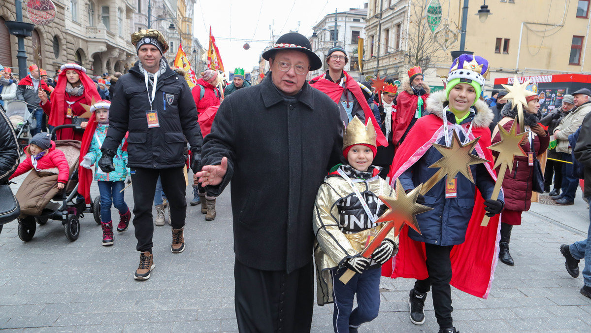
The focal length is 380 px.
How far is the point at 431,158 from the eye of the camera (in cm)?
289

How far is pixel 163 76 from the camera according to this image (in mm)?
3957

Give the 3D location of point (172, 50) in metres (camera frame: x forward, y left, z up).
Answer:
(62.28, 20.02, 18.90)

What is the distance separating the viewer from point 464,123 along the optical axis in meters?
2.94

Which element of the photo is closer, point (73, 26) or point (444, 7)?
point (73, 26)

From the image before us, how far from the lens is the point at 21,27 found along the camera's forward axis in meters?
9.49

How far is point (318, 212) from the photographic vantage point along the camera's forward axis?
2.31 metres

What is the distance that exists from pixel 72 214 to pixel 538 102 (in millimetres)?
5716

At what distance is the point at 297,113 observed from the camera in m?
2.27

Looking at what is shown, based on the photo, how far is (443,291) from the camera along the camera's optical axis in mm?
2885

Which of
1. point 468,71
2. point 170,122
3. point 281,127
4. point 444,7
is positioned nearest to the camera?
point 281,127

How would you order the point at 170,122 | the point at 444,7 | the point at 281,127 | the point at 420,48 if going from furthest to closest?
1. the point at 444,7
2. the point at 420,48
3. the point at 170,122
4. the point at 281,127

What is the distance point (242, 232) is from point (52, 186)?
11.8ft

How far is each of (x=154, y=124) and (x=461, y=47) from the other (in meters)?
12.6

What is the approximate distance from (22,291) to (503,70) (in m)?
35.7

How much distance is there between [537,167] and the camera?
432cm

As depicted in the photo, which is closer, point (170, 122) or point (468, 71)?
point (468, 71)

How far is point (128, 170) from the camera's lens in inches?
204

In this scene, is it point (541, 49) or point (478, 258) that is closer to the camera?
point (478, 258)

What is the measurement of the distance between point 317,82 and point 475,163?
283 centimetres

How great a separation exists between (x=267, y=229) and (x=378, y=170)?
0.93 metres

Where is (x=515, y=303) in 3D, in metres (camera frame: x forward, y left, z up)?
(3.59, -2.07, -1.28)

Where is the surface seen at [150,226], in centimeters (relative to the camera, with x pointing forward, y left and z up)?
(398, 150, -62)
